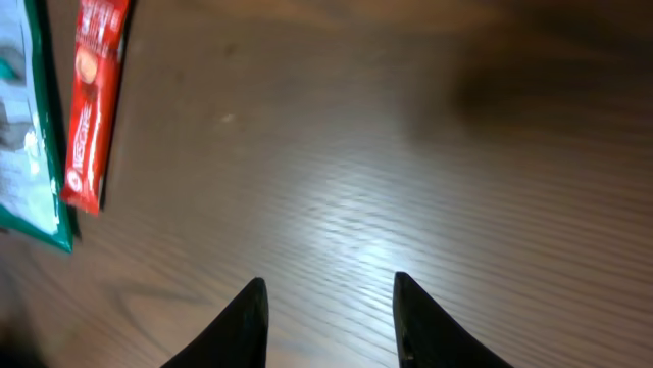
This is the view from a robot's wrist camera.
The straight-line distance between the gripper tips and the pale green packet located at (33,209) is 10.5 in.
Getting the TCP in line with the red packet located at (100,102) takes 5.4 in left and 1.3 in up.
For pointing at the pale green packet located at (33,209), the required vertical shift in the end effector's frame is down.
